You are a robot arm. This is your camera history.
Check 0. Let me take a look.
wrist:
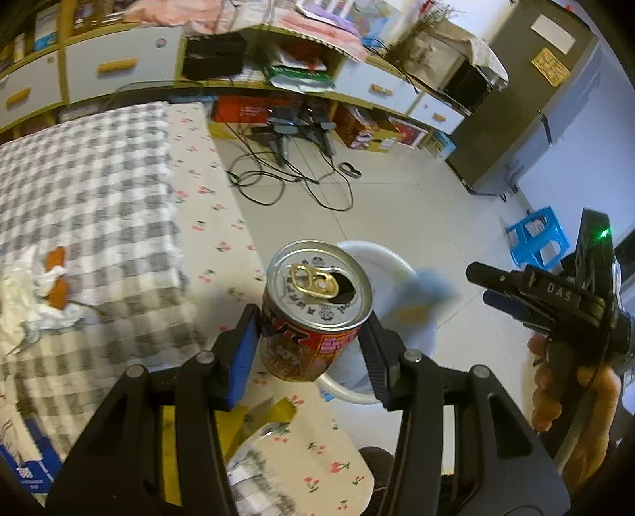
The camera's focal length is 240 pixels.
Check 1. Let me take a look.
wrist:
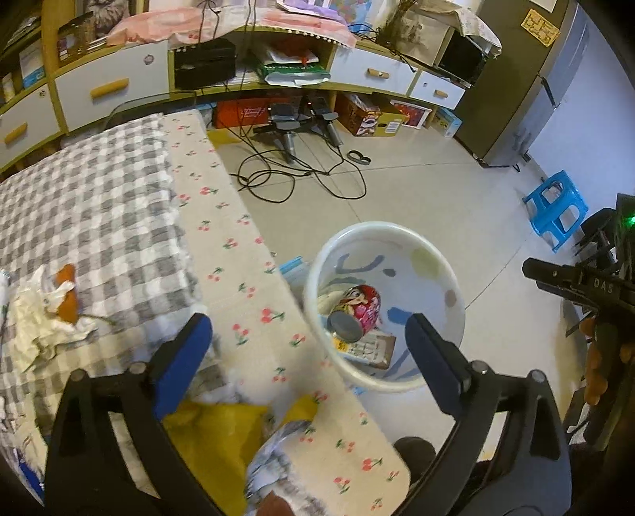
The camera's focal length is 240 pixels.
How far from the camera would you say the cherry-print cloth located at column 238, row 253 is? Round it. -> 21 centimeters
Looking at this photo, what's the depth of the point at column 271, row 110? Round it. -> 70 centimeters
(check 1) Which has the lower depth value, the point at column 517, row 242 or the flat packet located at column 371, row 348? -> the flat packet located at column 371, row 348
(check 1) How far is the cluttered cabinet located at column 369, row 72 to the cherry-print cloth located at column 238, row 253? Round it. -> 95 centimeters
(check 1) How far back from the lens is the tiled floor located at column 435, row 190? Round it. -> 90 centimeters
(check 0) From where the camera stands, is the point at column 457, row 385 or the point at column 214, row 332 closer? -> the point at column 457, row 385
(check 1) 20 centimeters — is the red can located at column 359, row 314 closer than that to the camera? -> no
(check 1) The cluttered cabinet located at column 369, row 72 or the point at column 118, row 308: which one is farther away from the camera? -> the cluttered cabinet located at column 369, row 72
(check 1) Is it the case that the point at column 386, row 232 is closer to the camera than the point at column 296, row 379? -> no
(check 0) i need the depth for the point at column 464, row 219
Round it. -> 111 centimeters
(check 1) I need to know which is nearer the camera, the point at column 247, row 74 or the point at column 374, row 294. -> the point at column 374, row 294
